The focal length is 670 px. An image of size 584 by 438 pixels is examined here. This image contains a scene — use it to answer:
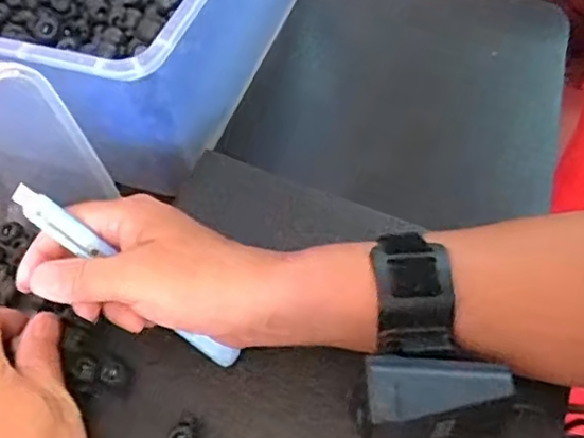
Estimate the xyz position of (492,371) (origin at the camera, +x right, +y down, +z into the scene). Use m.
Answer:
(0.091, 0.068, 0.315)

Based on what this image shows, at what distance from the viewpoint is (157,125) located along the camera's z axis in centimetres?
37.9

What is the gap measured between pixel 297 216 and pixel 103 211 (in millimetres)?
126

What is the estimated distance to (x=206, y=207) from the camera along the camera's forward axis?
434 mm

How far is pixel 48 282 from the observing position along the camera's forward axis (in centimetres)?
34.0

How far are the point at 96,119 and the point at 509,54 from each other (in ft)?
1.002

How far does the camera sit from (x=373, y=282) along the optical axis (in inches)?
12.70

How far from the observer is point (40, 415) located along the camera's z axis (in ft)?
1.006

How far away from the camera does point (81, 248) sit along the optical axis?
0.350 meters

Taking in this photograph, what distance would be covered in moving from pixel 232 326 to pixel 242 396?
5.5 cm

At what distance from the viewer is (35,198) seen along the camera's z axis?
34.2 cm

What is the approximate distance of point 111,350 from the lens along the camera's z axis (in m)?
0.368

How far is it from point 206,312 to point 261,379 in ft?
0.212

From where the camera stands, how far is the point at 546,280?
317mm

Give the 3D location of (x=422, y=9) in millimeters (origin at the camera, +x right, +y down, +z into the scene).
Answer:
(103, -167, 519)

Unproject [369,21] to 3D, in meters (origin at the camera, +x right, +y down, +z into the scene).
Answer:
(0.062, -0.159, 0.528)
